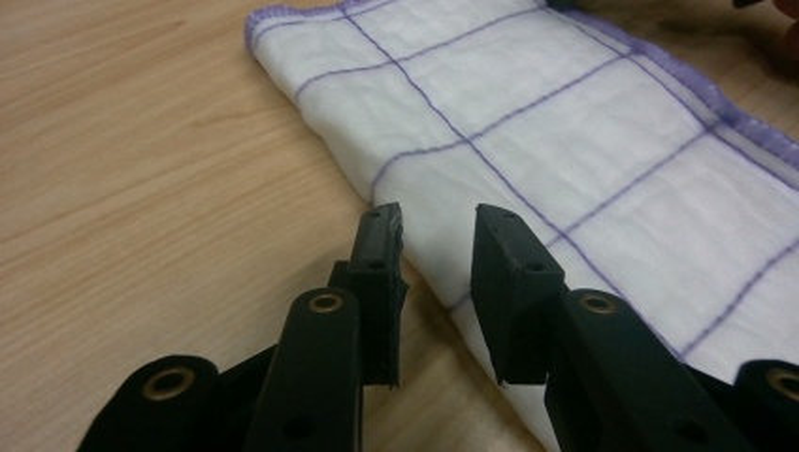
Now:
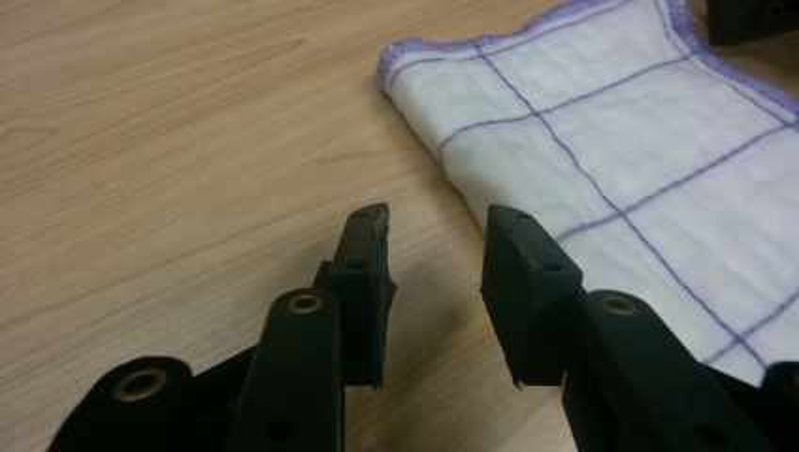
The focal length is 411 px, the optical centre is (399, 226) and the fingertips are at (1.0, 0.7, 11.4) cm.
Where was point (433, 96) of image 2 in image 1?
[288, 53]
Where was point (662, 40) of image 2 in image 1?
out of view
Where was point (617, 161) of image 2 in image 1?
[466, 96]
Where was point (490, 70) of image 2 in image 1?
[353, 28]
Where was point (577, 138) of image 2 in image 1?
[432, 80]
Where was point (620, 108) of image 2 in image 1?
[475, 51]
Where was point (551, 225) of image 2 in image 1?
[383, 149]
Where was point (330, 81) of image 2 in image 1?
[208, 55]
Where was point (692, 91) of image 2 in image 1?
[541, 33]
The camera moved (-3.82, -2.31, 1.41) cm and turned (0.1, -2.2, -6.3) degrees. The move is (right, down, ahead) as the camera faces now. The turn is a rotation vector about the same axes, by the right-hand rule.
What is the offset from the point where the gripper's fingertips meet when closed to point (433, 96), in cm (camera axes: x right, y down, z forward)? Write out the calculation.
Same point in image 1: (288, 53)
Lens distortion: small
With the camera's turn undone = (288, 53) rotated by (-0.1, 2.2, 6.3) degrees = (324, 45)
Parallax in x = 324 - 433 = -109 px
Pixels from centre = 324 - 399 = -75 px
Depth = (focal length * move right - pixels from centre * move ahead) / parallax = (411 * (-3.82) - (-75) * 1.41) / (-109) = (-1570.02 - (-105.75)) / (-109) = -1464.27 / (-109) = 13.4 cm
Right of the camera = (x - centre x) * depth / focal length = (433 - 399) * 13.4 / 411 = 1.1 cm
Down from the camera = (y - centre y) * depth / focal length = (96 - 226) * 13.4 / 411 = -4.2 cm
Offset = (right, down, depth) - fingertips = (1.1, -4.2, 13.4) - (1.0, 0.7, 11.4) = (0.1, -4.9, 2.0) cm
Would closing now pinch that exact spot? no
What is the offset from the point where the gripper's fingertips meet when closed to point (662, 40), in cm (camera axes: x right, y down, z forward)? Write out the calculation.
Same point in image 1: out of view, so can't triangulate
Depth by eye: about 17.5 cm
Right of the camera = (x - centre x) * depth / focal length = (662 - 399) * 17.5 / 411 = 11.2 cm
Down from the camera = (y - centre y) * depth / focal length = (40 - 226) * 17.5 / 411 = -7.9 cm
Offset = (right, down, depth) - fingertips = (11.2, -7.9, 17.5) - (1.0, 0.7, 11.4) = (10.2, -8.6, 6.1) cm
Would closing now pinch that exact spot? no
